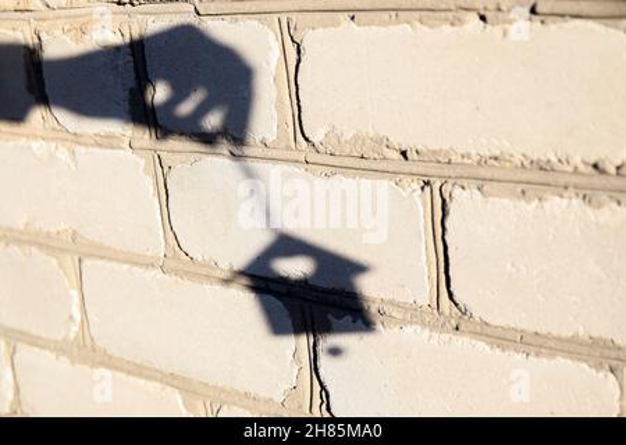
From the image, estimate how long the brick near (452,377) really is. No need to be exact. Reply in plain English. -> It's 251 mm long.
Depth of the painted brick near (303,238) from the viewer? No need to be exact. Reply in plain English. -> That's 880 mm.
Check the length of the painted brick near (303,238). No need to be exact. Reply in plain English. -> Roughly 224 mm at its longest.
